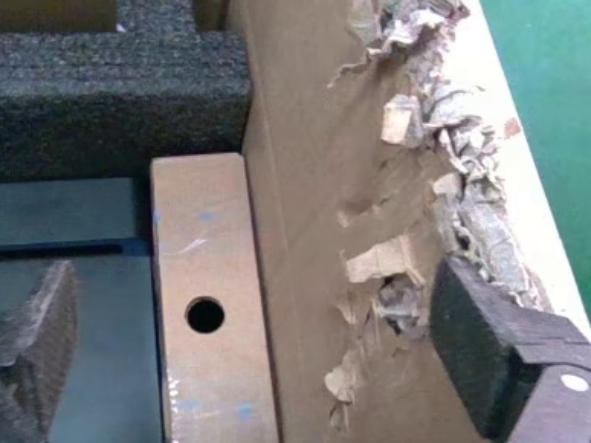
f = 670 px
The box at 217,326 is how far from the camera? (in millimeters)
About 324 mm.

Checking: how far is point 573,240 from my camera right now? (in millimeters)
About 1347 mm.

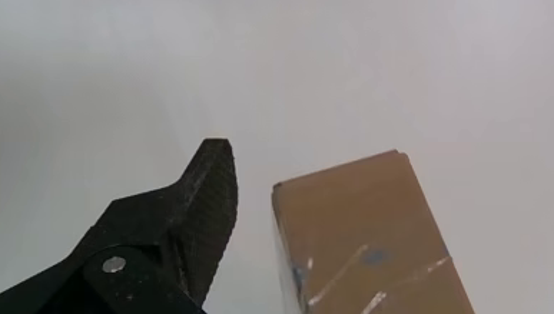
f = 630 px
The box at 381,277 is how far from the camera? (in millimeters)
About 197 mm.

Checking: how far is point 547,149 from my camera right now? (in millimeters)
About 492 mm.

